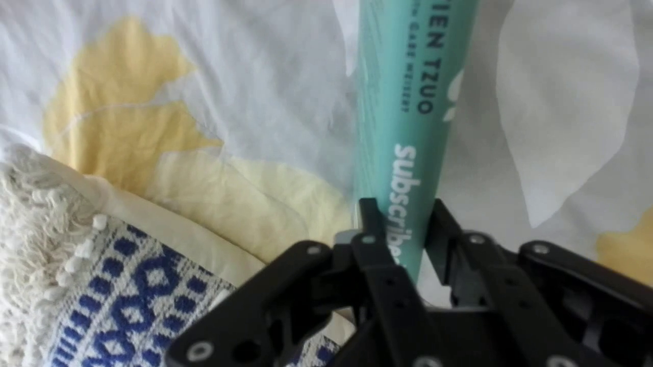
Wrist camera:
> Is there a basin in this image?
no
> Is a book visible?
yes
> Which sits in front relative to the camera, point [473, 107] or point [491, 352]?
point [491, 352]
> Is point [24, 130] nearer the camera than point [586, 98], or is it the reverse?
point [586, 98]
